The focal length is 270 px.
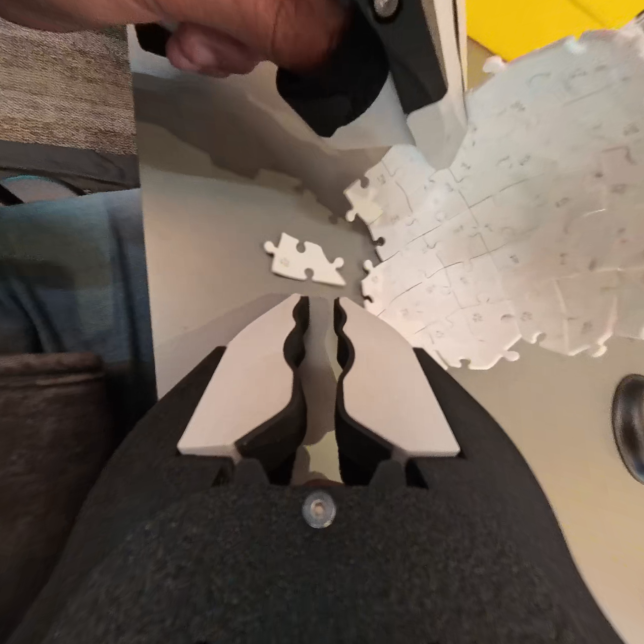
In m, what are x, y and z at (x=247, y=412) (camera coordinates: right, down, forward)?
(-0.020, 0.024, 0.071)

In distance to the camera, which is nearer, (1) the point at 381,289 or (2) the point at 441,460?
(2) the point at 441,460

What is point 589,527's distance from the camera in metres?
0.194

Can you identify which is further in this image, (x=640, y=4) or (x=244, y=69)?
(x=640, y=4)

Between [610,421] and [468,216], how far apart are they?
22.1cm

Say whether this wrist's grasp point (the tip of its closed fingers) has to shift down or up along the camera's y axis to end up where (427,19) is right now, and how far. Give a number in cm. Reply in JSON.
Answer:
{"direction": "up", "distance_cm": 6.7}

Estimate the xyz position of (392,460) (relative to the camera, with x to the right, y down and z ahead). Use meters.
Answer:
(0.016, 0.031, 0.060)

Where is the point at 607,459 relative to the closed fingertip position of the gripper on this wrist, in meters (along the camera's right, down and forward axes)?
(0.226, 0.118, 0.070)

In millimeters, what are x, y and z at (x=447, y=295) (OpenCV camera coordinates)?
(74, -16, 160)

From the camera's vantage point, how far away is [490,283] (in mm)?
151

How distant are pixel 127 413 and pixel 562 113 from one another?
0.952ft

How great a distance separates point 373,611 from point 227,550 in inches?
0.93

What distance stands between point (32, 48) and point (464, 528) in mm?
1282

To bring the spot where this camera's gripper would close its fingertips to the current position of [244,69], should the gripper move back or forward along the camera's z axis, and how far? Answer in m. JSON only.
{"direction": "back", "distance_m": 0.028}

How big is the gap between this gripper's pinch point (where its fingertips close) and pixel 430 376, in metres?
0.074

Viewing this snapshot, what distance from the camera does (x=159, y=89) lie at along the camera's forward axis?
5.46 inches

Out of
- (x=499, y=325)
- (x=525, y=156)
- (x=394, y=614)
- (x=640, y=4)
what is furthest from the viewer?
(x=640, y=4)

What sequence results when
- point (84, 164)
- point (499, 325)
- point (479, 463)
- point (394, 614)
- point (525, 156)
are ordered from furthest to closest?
point (84, 164), point (499, 325), point (525, 156), point (479, 463), point (394, 614)

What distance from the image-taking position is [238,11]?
3.12 inches

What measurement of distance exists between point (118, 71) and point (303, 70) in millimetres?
1104

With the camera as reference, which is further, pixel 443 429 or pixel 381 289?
pixel 381 289

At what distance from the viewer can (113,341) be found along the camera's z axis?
203 millimetres

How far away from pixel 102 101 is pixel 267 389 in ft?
3.601

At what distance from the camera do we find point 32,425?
14.0cm

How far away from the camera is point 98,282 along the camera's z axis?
202mm

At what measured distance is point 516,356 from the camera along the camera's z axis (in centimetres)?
12.8

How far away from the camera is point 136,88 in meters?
0.135
